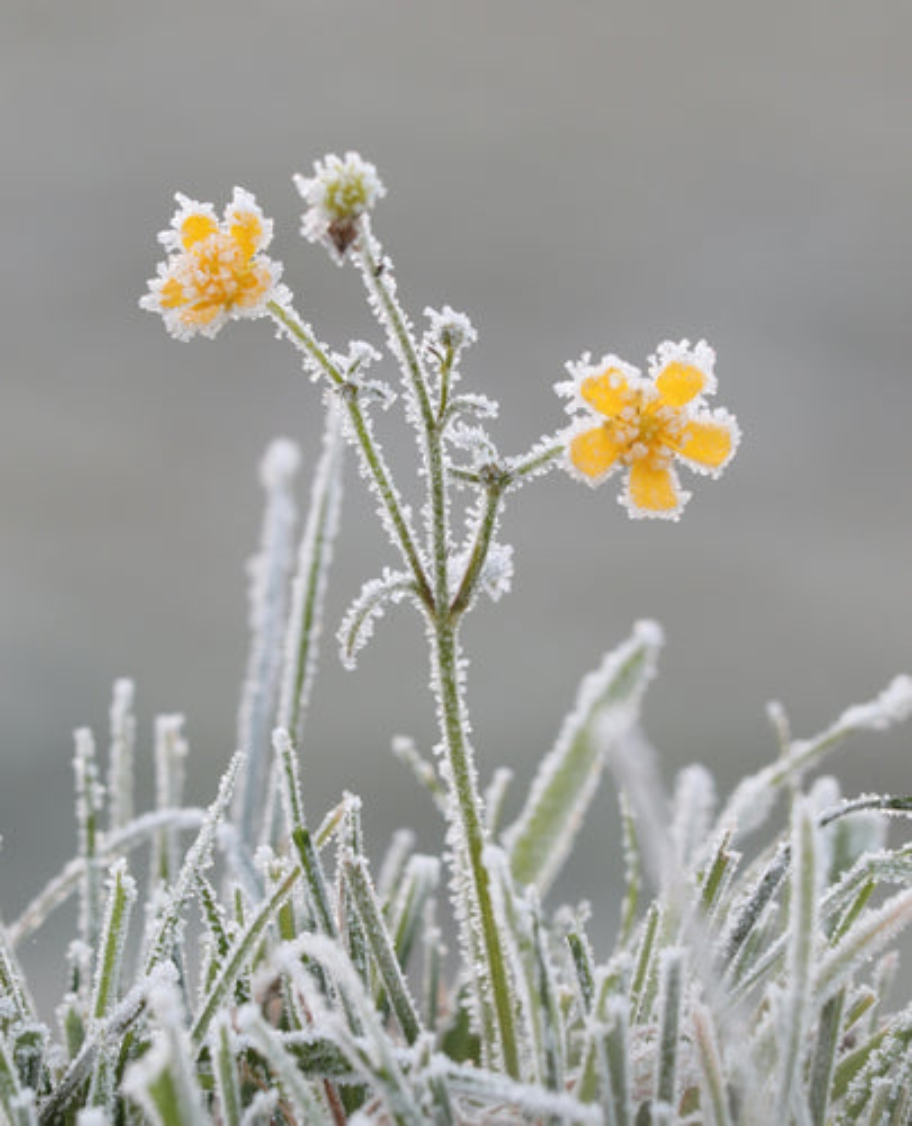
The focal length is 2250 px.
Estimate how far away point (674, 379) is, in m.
0.302
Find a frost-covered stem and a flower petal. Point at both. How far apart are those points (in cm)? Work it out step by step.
Frost-covered stem: pixel (451, 663), depth ≈ 29.0 cm
Flower petal: pixel (683, 372), depth ≈ 30.2 cm
Difference in the image plane ≈ 5.0 cm
Depth difference = 30.2 - 29.0 = 1.2 cm
Total distance = sqrt(difference in the image plane^2 + depth difference^2) = sqrt(5.0^2 + 1.2^2) = 5.1 cm
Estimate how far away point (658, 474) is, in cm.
30.2
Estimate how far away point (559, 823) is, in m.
0.268
